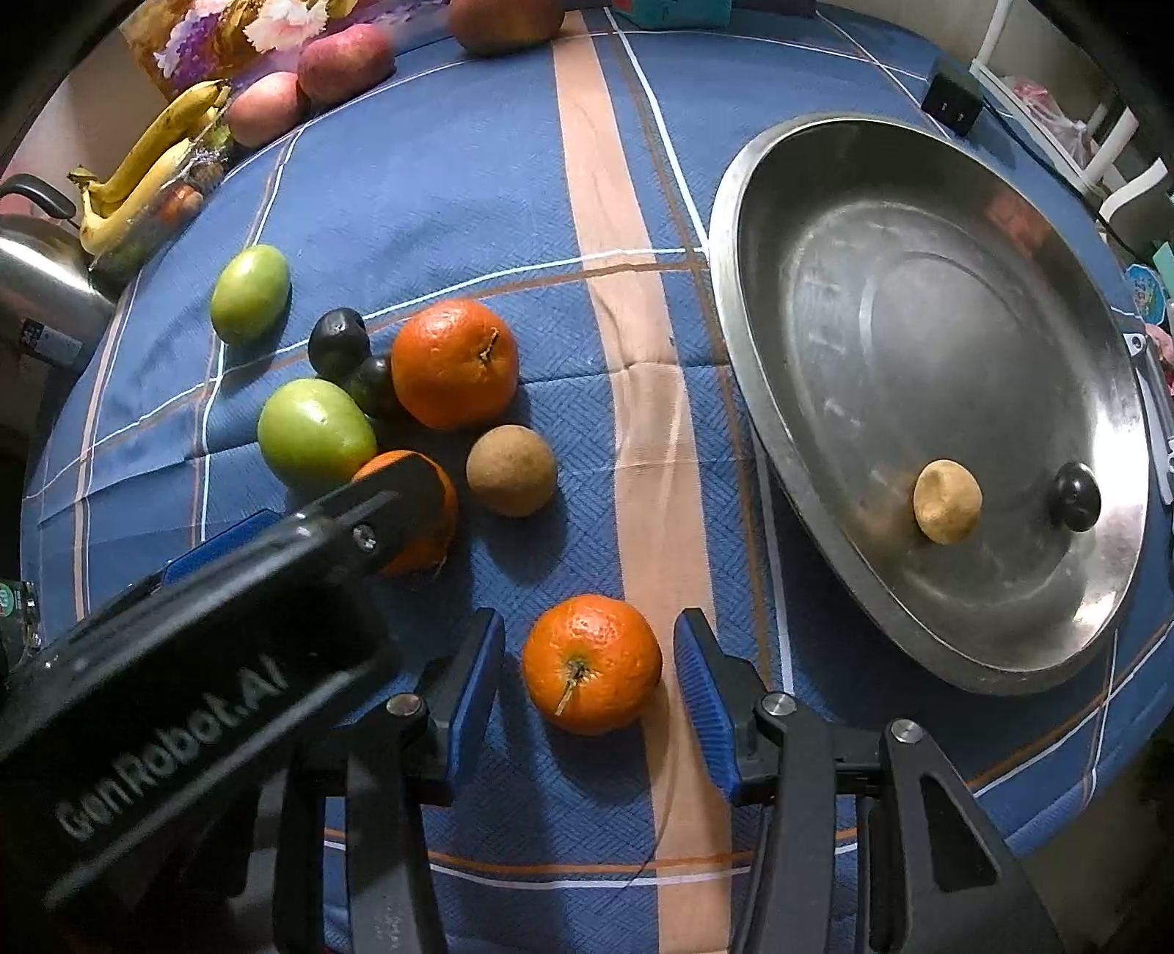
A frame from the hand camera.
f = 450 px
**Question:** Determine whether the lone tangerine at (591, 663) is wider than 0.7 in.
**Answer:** Yes.

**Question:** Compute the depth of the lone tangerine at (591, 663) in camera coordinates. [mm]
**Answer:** 102 mm.

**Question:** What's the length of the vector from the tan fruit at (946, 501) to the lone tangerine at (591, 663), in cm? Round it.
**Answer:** 11 cm.

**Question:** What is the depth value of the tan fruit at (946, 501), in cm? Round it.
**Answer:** 10 cm.

